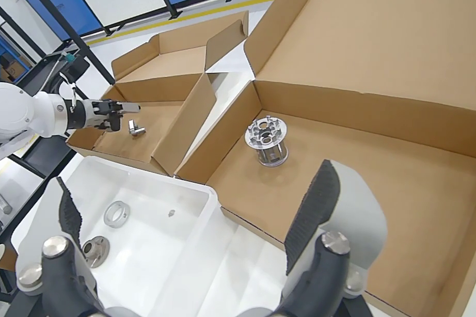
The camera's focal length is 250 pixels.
width across the toothed metal hub at x=265, y=136: 0.050 meters
